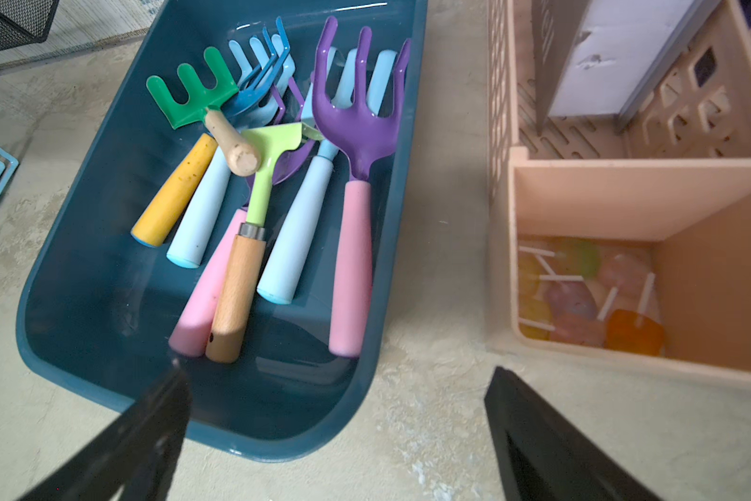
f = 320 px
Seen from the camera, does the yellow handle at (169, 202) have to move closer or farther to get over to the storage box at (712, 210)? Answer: closer
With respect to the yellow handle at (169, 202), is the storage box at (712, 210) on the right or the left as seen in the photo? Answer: right
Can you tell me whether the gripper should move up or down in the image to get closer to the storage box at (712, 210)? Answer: up
